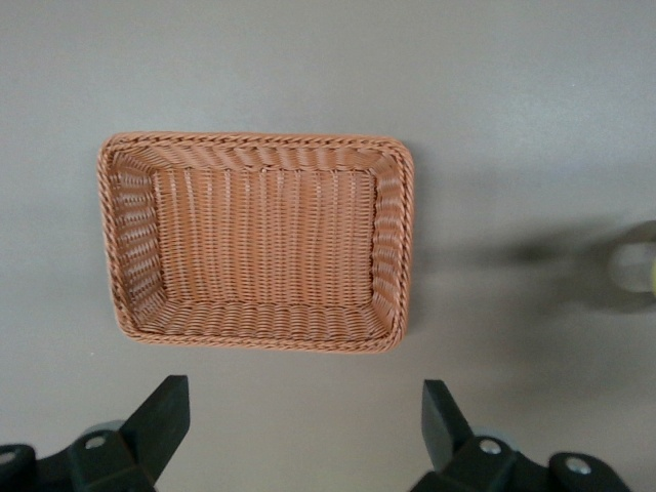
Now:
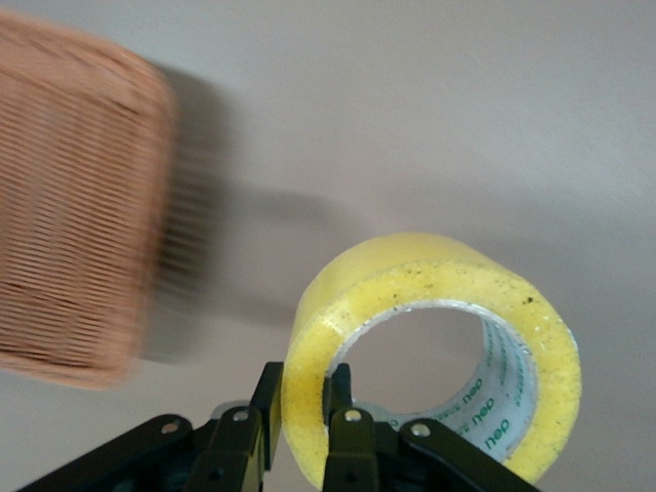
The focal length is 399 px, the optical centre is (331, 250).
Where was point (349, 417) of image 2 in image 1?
on the gripper
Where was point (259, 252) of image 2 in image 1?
[458, 241]
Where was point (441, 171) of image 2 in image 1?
[566, 159]
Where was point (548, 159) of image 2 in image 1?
[635, 134]
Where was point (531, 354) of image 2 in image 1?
out of view
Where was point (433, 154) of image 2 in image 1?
[558, 150]
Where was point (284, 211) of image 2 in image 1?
[470, 210]
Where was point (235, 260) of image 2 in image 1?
[442, 250]
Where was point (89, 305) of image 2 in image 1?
[349, 305]
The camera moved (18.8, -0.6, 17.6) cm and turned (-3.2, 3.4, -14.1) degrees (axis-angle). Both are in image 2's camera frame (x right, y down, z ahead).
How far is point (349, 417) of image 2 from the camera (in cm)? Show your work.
Same point in image 1: it moves with the camera, so can't triangulate
Depth by eye ≈ 11.7 cm
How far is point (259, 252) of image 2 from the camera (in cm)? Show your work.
Same point in image 1: (458, 241)
Lens distortion: small
Without the rotation = (458, 241) rotated by (3.2, -3.4, 14.1) degrees = (434, 247)
Parallax in x = 434 - 259 = 175 px
Pixels from centre = 434 - 331 = 103 px
Depth = (focal length × move right - pixels from centre × move ahead) / parallax = (399 × 18.8 - 103 × 17.6) / 175 = (7501.2 - 1812.8) / 175 = 5688.4 / 175 = 32.5 cm
